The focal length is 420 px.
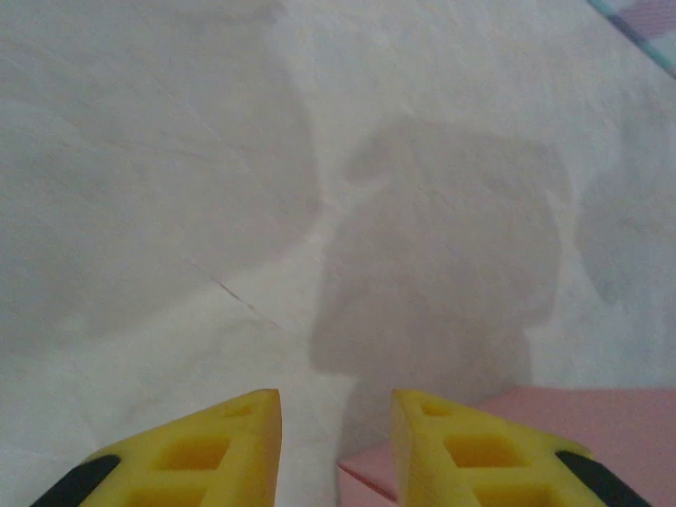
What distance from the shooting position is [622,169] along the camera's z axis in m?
0.388

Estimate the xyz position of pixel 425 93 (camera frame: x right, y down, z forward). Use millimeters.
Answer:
(52, -91, 233)

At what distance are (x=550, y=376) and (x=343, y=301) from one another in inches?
7.79

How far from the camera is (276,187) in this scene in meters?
0.176

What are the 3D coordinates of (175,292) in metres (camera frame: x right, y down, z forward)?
(-0.057, 0.014, 0.151)

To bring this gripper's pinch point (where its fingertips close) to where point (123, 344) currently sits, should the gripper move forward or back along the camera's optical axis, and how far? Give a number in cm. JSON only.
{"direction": "forward", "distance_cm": 4.7}

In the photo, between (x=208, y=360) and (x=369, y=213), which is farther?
(x=369, y=213)

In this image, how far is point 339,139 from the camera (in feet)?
0.646

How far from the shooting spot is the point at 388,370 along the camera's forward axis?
0.209 meters

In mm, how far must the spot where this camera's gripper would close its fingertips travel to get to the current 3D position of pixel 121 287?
90

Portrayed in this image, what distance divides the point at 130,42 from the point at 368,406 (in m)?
0.182

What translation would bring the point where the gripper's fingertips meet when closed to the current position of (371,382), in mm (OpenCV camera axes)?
(18, 27, 109)

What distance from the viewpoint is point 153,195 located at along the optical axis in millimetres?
148

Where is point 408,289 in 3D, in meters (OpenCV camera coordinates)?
(0.040, 0.018, 0.219)

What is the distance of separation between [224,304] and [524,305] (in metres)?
0.212

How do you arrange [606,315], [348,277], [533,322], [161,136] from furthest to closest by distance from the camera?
1. [606,315]
2. [533,322]
3. [348,277]
4. [161,136]

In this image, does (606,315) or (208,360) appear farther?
(606,315)

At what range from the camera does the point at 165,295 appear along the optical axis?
5.86 inches

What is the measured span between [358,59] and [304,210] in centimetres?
8.4

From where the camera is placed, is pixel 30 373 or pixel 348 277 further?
pixel 348 277

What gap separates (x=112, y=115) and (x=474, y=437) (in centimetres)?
14.5

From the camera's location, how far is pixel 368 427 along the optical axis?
200 mm

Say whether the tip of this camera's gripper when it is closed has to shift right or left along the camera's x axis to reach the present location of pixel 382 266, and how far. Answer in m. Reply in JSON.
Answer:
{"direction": "right", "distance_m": 0.025}

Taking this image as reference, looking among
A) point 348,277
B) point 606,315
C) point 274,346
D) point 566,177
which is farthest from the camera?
point 606,315

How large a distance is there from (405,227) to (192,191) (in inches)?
4.38

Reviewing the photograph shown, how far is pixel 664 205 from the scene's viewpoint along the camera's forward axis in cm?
45.2

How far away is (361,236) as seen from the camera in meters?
0.202
